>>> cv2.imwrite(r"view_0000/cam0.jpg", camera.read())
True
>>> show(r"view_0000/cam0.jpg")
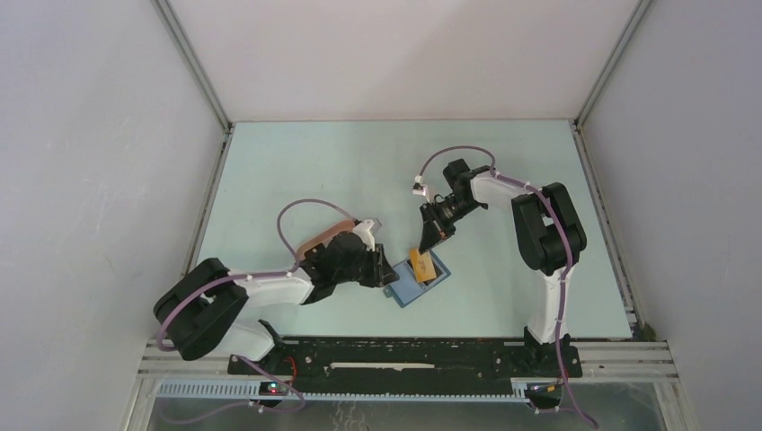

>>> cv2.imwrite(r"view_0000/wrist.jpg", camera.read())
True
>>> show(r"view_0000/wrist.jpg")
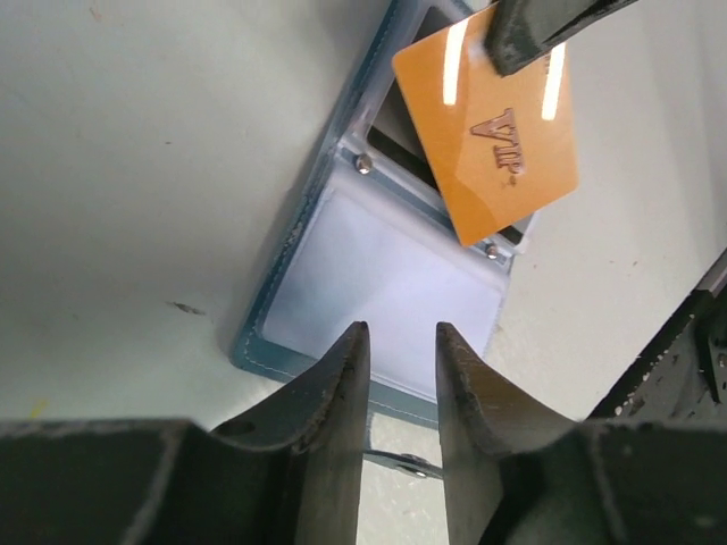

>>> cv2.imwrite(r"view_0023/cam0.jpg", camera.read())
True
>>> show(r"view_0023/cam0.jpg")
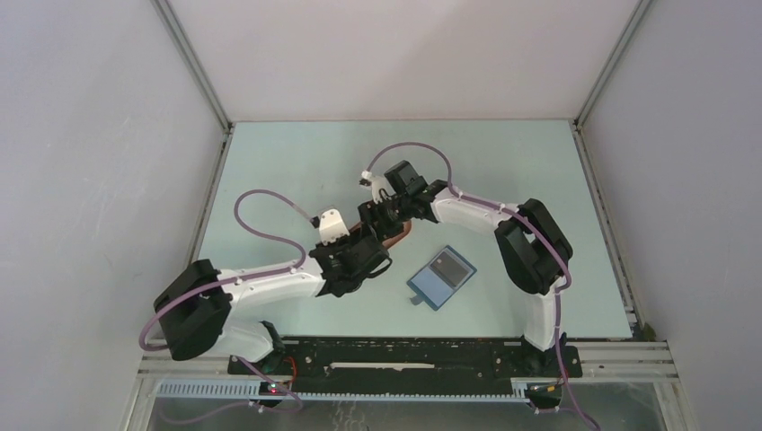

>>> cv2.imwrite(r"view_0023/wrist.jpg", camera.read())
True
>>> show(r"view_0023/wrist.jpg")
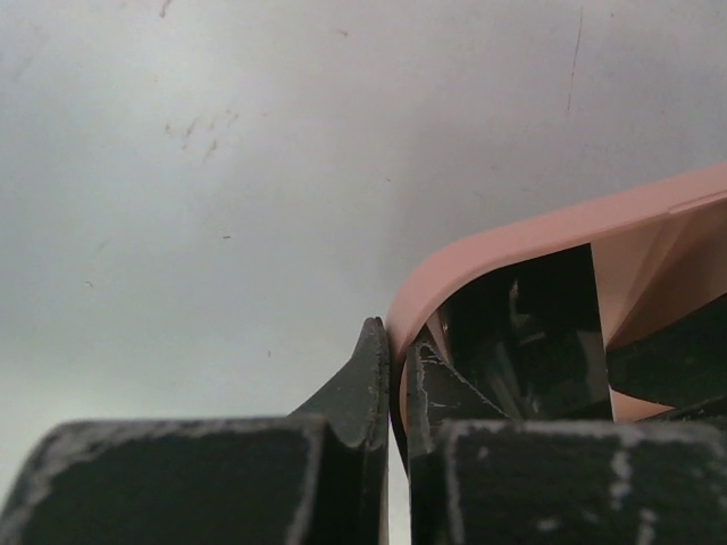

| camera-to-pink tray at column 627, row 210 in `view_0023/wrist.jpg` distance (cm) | 14.5 |
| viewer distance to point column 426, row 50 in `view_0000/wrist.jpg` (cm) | 14.3 |
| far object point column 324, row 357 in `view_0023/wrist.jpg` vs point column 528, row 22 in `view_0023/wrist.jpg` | point column 528, row 22 in `view_0023/wrist.jpg` |
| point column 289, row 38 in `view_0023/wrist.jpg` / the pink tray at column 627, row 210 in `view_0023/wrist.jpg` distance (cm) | 18.4 |
